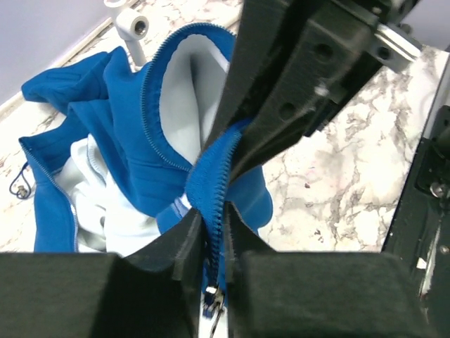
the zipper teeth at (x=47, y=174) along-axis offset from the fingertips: 15.2 centimetres
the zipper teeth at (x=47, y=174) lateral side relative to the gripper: left
